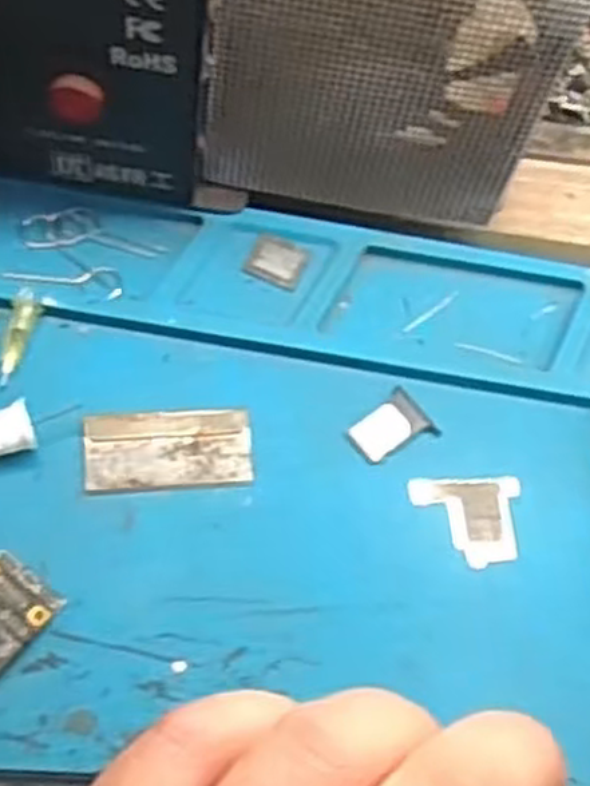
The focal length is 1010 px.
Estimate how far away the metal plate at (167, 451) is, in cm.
23.6
